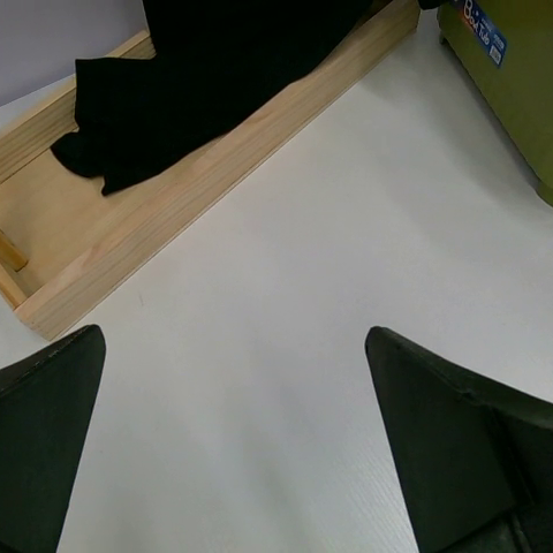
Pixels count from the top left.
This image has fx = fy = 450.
Q: Camera stays still; the blue label at (485, 28) moves. Right or left to be horizontally centred? Return JSON.
A: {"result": "left"}
Q: do the fingertips overshoot the blue label at (485, 28) when the gripper goes 60 centimeters forward? Return JSON.
A: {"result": true}
